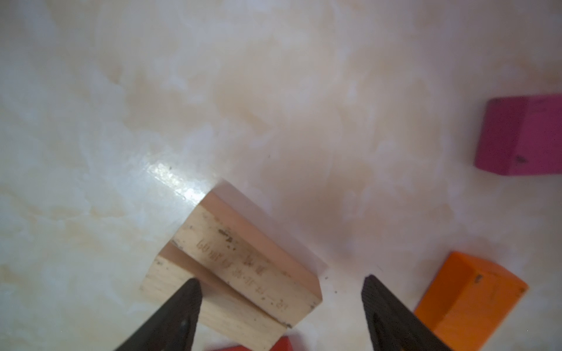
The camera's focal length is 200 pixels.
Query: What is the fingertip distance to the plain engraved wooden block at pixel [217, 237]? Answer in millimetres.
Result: 38
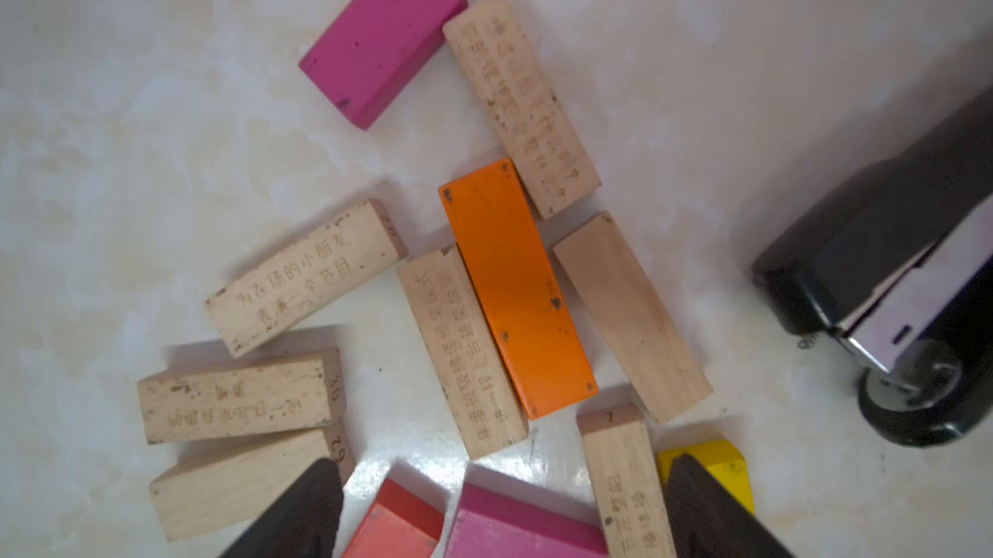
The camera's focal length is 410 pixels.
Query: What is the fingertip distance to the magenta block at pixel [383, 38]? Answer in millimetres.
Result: 138
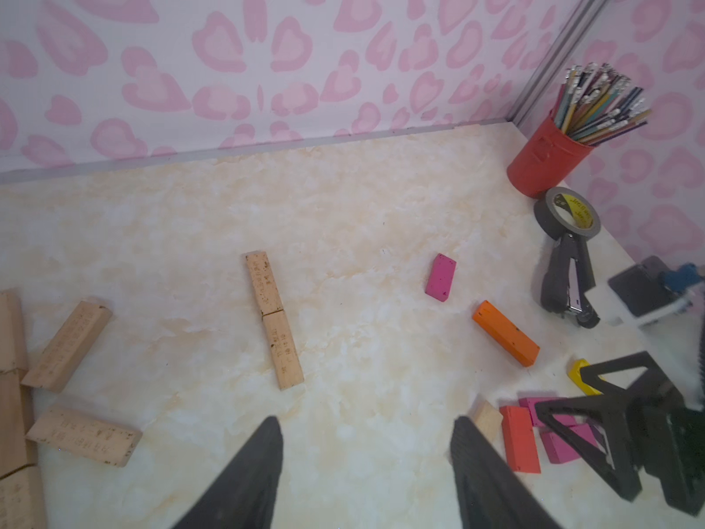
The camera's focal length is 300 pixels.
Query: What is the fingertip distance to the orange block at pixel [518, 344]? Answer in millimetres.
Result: 350
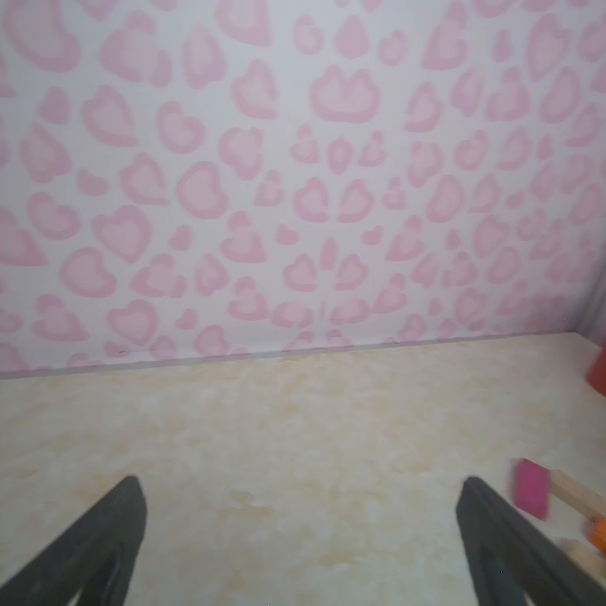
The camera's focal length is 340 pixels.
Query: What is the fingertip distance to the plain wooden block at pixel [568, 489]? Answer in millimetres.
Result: 434
